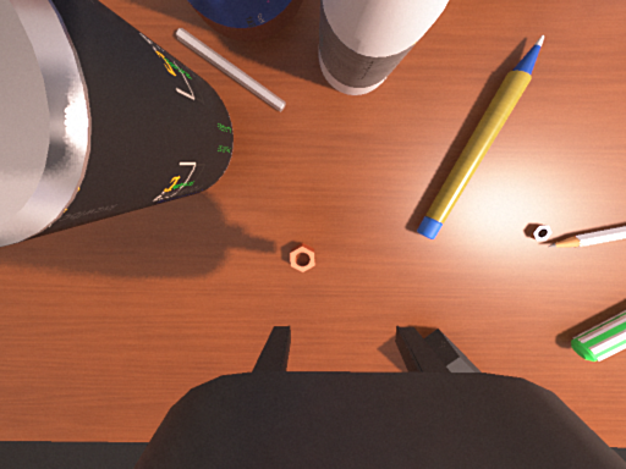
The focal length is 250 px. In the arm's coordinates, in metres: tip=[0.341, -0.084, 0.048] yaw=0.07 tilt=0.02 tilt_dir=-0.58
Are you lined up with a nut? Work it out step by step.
Nut: at (298, 263)
Going straight down, the gripper lands at: (331, 263)
Offset right in the image ≈ -0.023 m
Offset up in the image ≈ 0.003 m
Image right, in the arm's axes = (cos(yaw), sin(yaw)) = (cos(0.07), sin(0.07)) = (0.998, 0.070)
Image up, in the arm's axes = (-sin(yaw), cos(yaw)) = (-0.070, 0.998)
Move = offset right · image right + offset up · image up = -0.023 · (0.998, 0.070) + 0.003 · (-0.070, 0.998) = (-0.023, 0.001) m
Target = tip + move = (0.341, -0.084) + (-0.023, 0.001) = (0.318, -0.083) m
Distance to move = √((-0.023)² + 0.001²) = 0.023 m
Lined up (within 0.02 m)? 0.023 ≥ 0.02, so no
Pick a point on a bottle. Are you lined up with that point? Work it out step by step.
Bottle: at (369, 38)
Going straight down, the gripper lands at: (331, 263)
Offset right in the image ≈ 0.008 m
Offset up in the image ≈ 0.109 m
Image right, in the arm's axes = (cos(yaw), sin(yaw)) = (cos(0.07), sin(0.07)) = (0.998, 0.070)
Image up, in the arm's axes = (-sin(yaw), cos(yaw)) = (-0.070, 0.998)
Move = offset right · image right + offset up · image up = 0.008 · (0.998, 0.070) + 0.109 · (-0.070, 0.998) = (0.000, 0.109) m
Target = tip + move = (0.341, -0.084) + (0.000, 0.109) = (0.341, 0.025) m
Distance to move = √(0.000² + 0.109²) = 0.109 m
Lined up (within 0.02 m)? 0.109 ≥ 0.02, so no
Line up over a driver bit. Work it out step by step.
Driver bit: at (230, 69)
Going straight down, the gripper lands at: (331, 263)
Offset right in the image ≈ -0.058 m
Offset up in the image ≈ 0.120 m
Image right, in the arm's axes = (cos(yaw), sin(yaw)) = (cos(0.07), sin(0.07)) = (0.998, 0.070)
Image up, in the arm's axes = (-sin(yaw), cos(yaw)) = (-0.070, 0.998)
Move = offset right · image right + offset up · image up = -0.058 · (0.998, 0.070) + 0.120 · (-0.070, 0.998) = (-0.066, 0.116) m
Target = tip + move = (0.341, -0.084) + (-0.066, 0.116) = (0.275, 0.032) m
Distance to move = √((-0.066)² + 0.116²) = 0.133 m
Lined up to begin with (within 0.02 m)? 0.133 ≥ 0.02, so no
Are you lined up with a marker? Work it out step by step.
Marker: at (479, 142)
Going straight down, the gripper lands at: (331, 263)
Offset right in the image ≈ 0.084 m
Offset up in the image ≈ 0.080 m
Image right, in the arm's axes = (cos(yaw), sin(yaw)) = (cos(0.07), sin(0.07)) = (0.998, 0.070)
Image up, in the arm's axes = (-sin(yaw), cos(yaw)) = (-0.070, 0.998)
Move = offset right · image right + offset up · image up = 0.084 · (0.998, 0.070) + 0.080 · (-0.070, 0.998) = (0.078, 0.086) m
Target = tip + move = (0.341, -0.084) + (0.078, 0.086) = (0.419, 0.002) m
Distance to move = √(0.078² + 0.086²) = 0.116 m
Lined up (within 0.02 m)? 0.116 ≥ 0.02, so no
